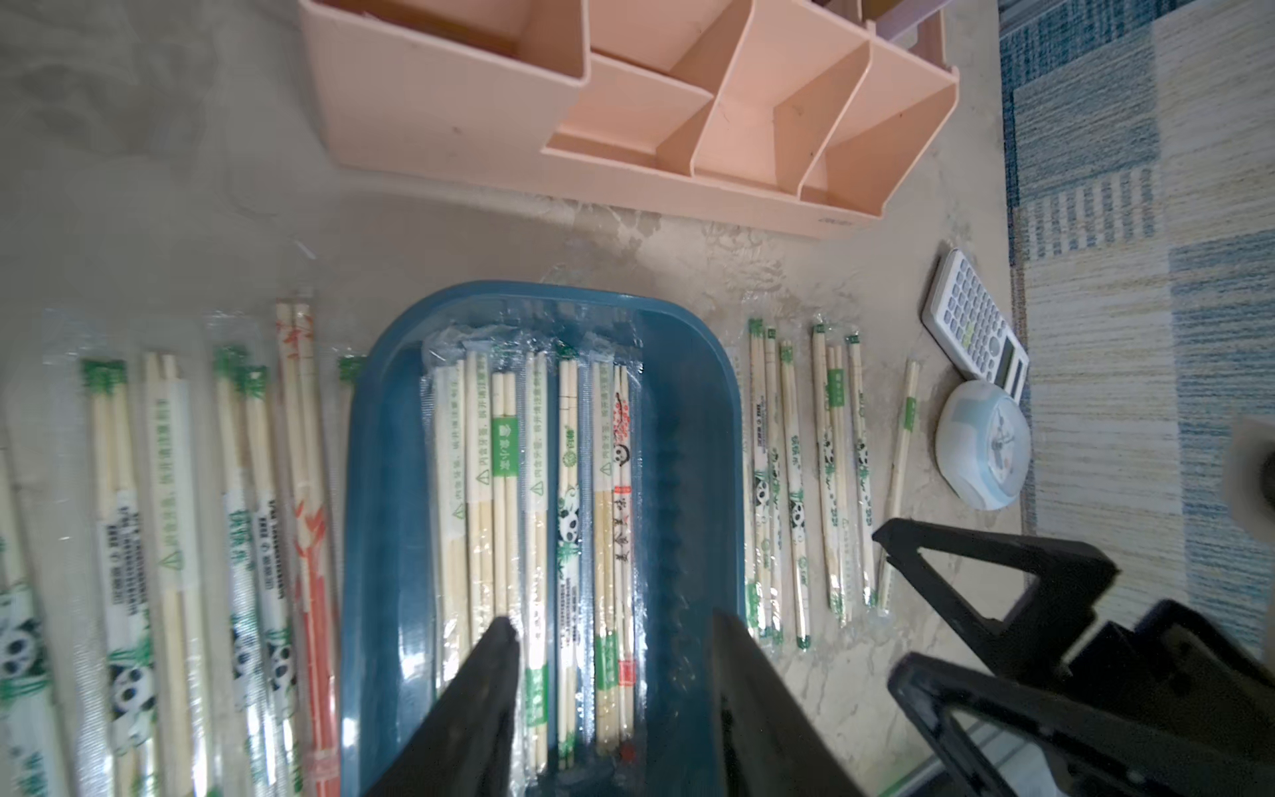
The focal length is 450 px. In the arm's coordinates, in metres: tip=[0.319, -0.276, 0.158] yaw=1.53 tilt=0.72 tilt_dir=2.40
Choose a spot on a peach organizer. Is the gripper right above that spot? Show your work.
Peach organizer: pixel (737, 111)
Where the gripper would land: (485, 520)
Gap right in the picture ≈ 0.133 m
Gap up in the picture ≈ 0.208 m
Picture right, in the arm's axes = (cos(yaw), sin(yaw)) = (cos(1.53), sin(1.53)) = (0.041, 0.999)
Picture up, in the arm's axes = (-sin(yaw), cos(yaw)) = (-0.999, 0.041)
Move = gap right · picture right + gap up · picture up = 0.133 · (0.041, 0.999) + 0.208 · (-0.999, 0.041) = (-0.202, 0.141) m
New position = tip + move = (0.319, -0.276) + (-0.202, 0.141) = (0.117, -0.135) m
Distance to move = √((-0.202)² + 0.141²) = 0.246 m
Lined up (within 0.02 m)? 0.246 ≥ 0.02, so no
